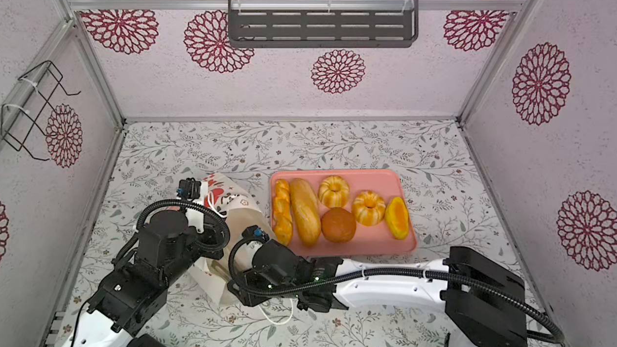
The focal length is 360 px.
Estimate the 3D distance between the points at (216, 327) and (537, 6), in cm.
112.3
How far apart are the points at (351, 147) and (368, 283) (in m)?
0.666
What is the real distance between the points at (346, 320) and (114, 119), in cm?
96.2
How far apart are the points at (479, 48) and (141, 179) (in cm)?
108.2
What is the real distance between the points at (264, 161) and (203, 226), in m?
0.519
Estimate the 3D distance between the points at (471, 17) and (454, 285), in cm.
82.1
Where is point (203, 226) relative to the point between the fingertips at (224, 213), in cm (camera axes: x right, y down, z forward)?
-2.2, 0.6, -10.2
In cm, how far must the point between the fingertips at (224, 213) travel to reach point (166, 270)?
20.0
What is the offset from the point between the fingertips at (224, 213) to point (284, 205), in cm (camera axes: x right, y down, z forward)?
12.9, 1.9, 25.5
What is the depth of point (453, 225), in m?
0.990
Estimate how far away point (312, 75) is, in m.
1.163
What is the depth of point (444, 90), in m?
1.204
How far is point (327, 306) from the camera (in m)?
0.594
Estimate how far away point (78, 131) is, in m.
1.048
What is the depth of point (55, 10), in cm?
93.1
